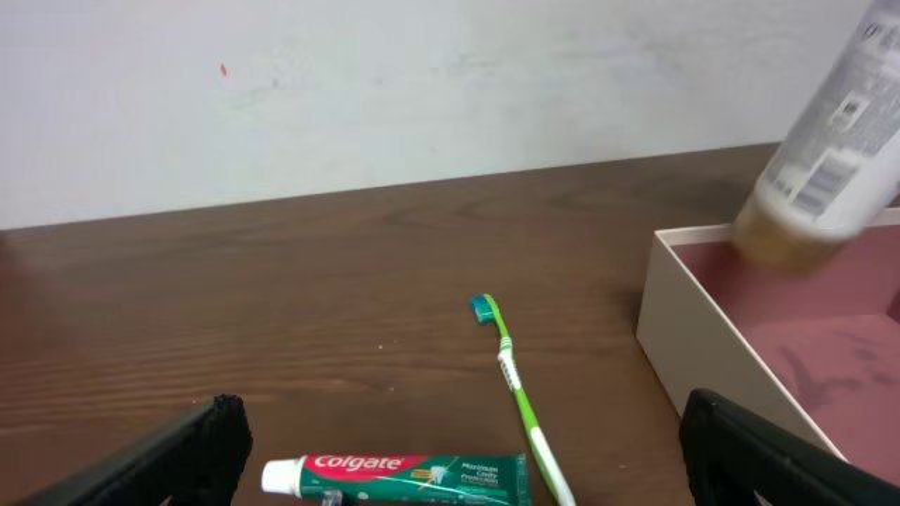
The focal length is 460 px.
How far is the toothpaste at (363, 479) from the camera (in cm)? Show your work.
Real span ≈ 14.8 cm
Edges: (262, 479), (526, 479)
Apparent span = 526 - 262 = 264 px
Distance = focal length · real span / apparent span = 460 · 14.8 / 264 = 25.8 cm
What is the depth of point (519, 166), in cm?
62.5
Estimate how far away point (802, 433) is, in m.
0.168
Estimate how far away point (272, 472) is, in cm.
25.8
